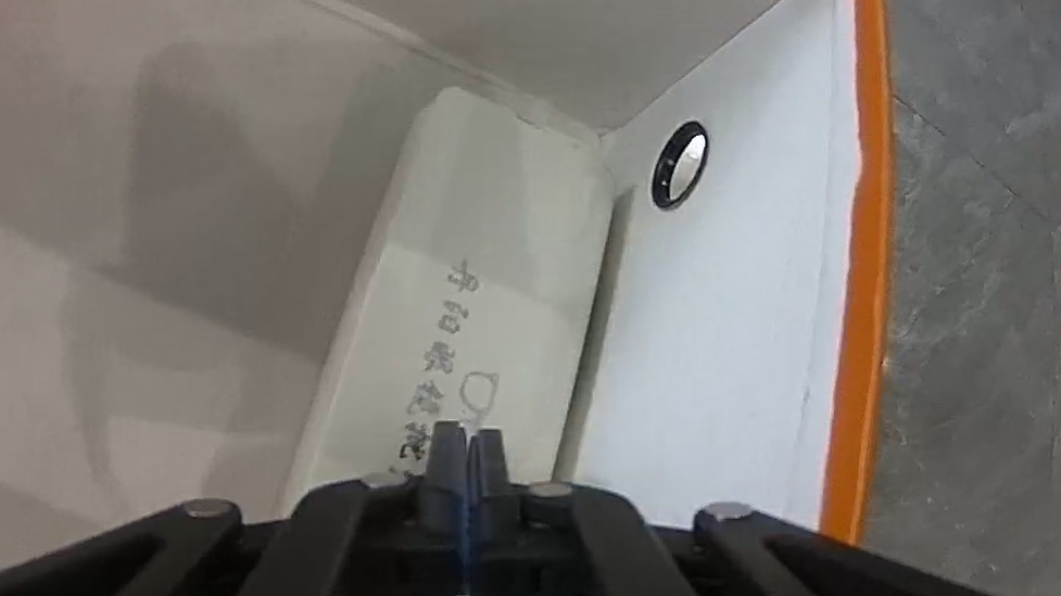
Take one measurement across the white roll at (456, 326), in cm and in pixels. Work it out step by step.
Real span ~ 5.6 cm
Edges: (351, 291), (578, 368)
Span in pixels = sqrt((578 - 351)**2 + (368 - 291)**2) = 240 px
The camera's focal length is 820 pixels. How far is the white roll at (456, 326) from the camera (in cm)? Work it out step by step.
Depth = focal length * real span / span in pixels = 820 * 5.6 / 240 = 19.1 cm
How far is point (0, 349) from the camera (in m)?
0.165
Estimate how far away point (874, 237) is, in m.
0.117
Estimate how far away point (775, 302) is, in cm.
13.7
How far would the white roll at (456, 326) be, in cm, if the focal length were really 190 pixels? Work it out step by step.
Depth = focal length * real span / span in pixels = 190 * 5.6 / 240 = 4.4 cm
